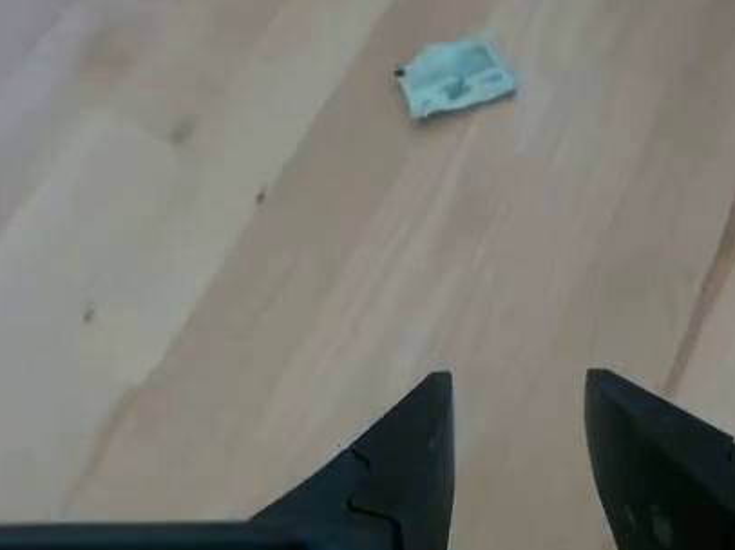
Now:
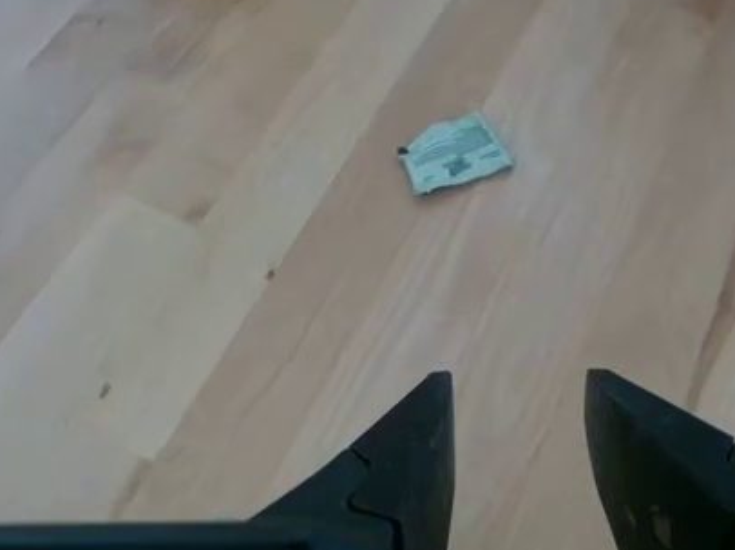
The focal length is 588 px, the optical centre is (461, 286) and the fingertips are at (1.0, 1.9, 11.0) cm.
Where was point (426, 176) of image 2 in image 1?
[423, 99]
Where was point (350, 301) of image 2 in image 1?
[343, 228]
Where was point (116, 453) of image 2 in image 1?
[103, 379]
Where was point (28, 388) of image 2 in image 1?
[9, 310]
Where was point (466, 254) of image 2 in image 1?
[464, 183]
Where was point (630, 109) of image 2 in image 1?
[639, 34]
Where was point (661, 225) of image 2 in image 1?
[666, 158]
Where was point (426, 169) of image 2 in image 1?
[424, 92]
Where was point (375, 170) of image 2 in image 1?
[371, 92]
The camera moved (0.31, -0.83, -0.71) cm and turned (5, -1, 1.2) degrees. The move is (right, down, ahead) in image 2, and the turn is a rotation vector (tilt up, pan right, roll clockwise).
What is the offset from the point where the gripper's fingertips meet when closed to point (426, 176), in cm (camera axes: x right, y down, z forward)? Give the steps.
Match in image 1: (423, 99)
Lens distortion: small
Corrected for the turn = (423, 99) rotated by (-5, 1, -1.2) degrees = (431, 155)
Shift in y = 155 - 176 = -21 px
Pixels from centre = 155 - 286 = -131 px
Depth = (focal length * move down - pixels from centre * move ahead) / shift = (588 * (-0.83) - (-131) * (-0.71)) / (-21) = (-488.04 - 93.01) / (-21) = -581.05 / (-21) = 27.7 cm
Right of the camera = (x - centre x) * depth / focal length = (426 - 461) * 27.7 / 588 = -1.6 cm
Down from the camera = (y - centre y) * depth / focal length = (176 - 286) * 27.7 / 588 = -5.2 cm
From the fingertips = (right, down, depth) - fingertips = (-1.6, -5.2, 27.7) - (1.0, 1.9, 11.0) = (-2.6, -7.1, 16.7) cm
Between the fingers? no
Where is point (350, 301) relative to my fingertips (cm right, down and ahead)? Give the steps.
Match in image 1: (343, 228)
Lens distortion: small
Corrected for the turn = (343, 228) rotated by (-5, 1, -1.2) degrees = (354, 282)
Shift in y = 282 - 301 = -19 px
Pixels from centre = 282 - 286 = -4 px
Depth = (focal length * move down - pixels from centre * move ahead) / shift = (588 * (-0.83) - (-4) * (-0.71)) / (-19) = (-488.04 - 2.84) / (-19) = -490.88 / (-19) = 25.8 cm
Right of the camera = (x - centre x) * depth / focal length = (350 - 461) * 25.8 / 588 = -4.9 cm
Down from the camera = (y - centre y) * depth / focal length = (301 - 286) * 25.8 / 588 = 0.7 cm
From the fingertips = (right, down, depth) - fingertips = (-4.9, 0.7, 25.8) - (1.0, 1.9, 11.0) = (-5.9, -1.2, 14.8) cm
Between the fingers? no
